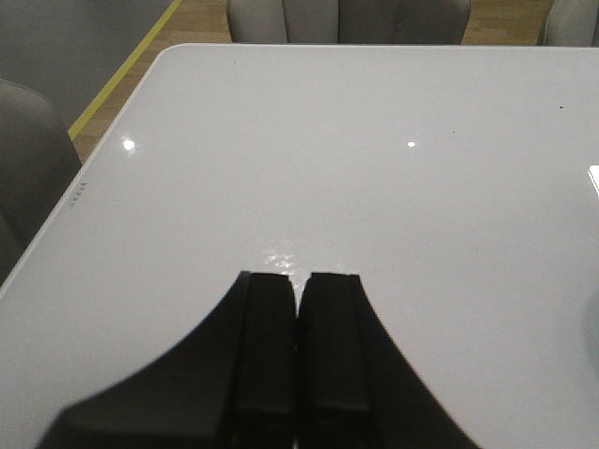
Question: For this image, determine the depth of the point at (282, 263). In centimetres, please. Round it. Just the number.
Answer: 46

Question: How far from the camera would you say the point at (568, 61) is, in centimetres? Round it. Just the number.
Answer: 72

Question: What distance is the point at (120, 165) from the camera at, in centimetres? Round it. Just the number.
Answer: 59

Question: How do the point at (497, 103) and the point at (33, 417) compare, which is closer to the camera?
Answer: point at (33, 417)

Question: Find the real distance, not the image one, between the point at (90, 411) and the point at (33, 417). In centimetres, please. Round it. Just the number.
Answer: 38

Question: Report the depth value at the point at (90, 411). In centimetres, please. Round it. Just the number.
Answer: 6

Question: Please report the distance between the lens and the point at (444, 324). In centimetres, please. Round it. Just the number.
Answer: 41

